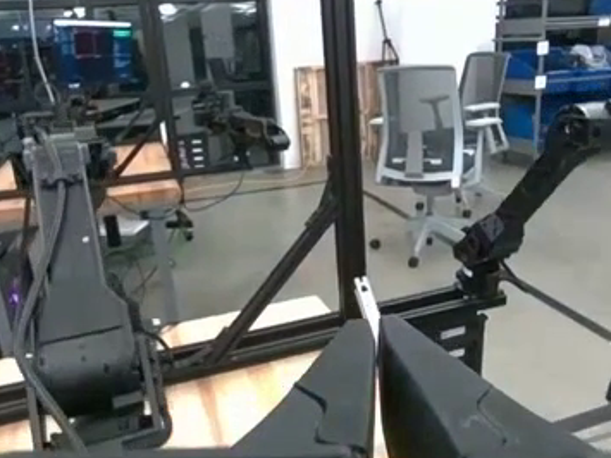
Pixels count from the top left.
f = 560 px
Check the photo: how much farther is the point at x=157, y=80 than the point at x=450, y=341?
158 centimeters.
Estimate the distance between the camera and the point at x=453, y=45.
471 centimeters.
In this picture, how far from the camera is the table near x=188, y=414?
75 centimeters.
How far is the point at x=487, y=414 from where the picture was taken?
7 centimeters.
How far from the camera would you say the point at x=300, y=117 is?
527 centimeters.
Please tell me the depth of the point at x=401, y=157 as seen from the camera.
355 centimeters.
